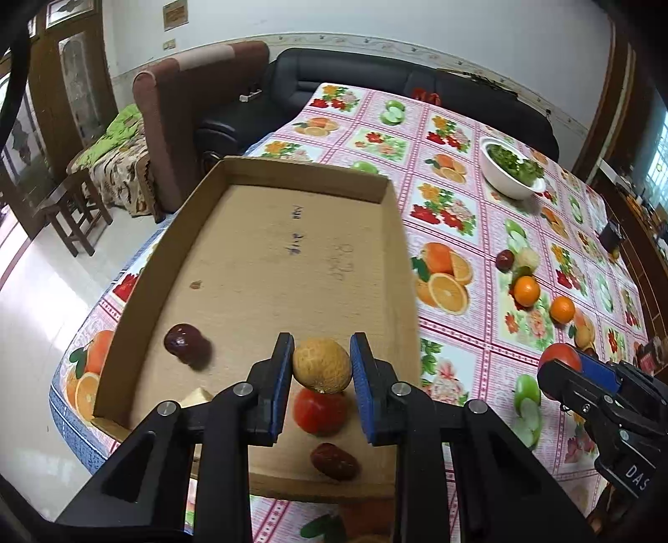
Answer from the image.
Input: I need the actual distance from the black sofa at [375, 84] to point [484, 139], not the on-screen one. No need to be exact. Write numbers in words.
Output: one hundred thirteen centimetres
Input: Find the depth of the dark plum at [183, 341]. No need to be exact. Write numbers in words.
Output: sixteen centimetres
Input: Camera-to-black sofa at [375, 84] range? No need to be exact. Write numbers in words.
Output: one hundred fourteen centimetres
Input: What's the depth to the tan netted melon at [321, 364]? No need to be exact. Write numbers in words.
Output: ten centimetres
Input: Which is closer to the camera if you compare the dark red date at [334, 460] and the cardboard tray at [292, 234]?
Output: the dark red date
Input: Which is the more faraway one, point [484, 139] or the red tomato at [319, 412]?
Output: point [484, 139]
